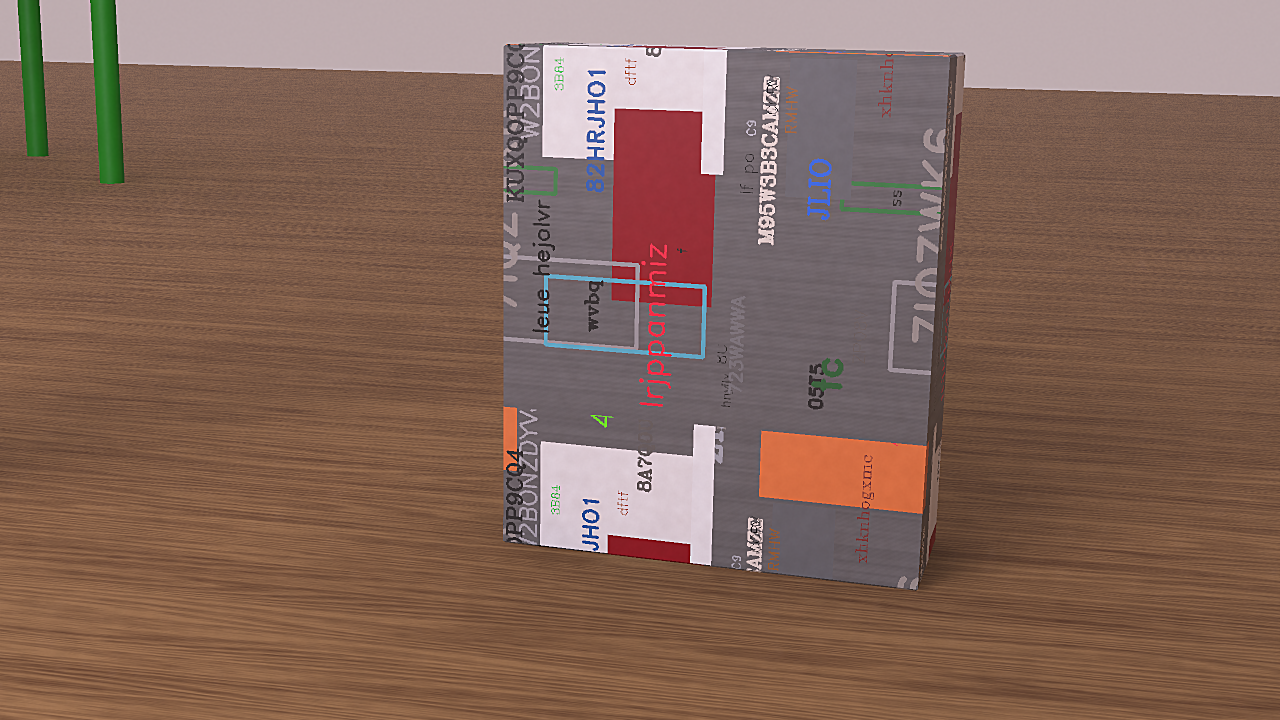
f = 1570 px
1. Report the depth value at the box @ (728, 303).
Maybe 579mm.
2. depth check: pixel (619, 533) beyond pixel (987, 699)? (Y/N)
Y.
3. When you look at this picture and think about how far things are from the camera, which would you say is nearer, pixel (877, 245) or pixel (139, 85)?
Pixel (877, 245) is the nearer one.
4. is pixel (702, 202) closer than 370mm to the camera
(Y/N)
N.
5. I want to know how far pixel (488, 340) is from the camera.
I'd estimate 1010mm.
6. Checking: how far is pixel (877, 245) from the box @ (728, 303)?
Looks like 59mm.
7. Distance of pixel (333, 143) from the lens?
Roughly 2468mm.
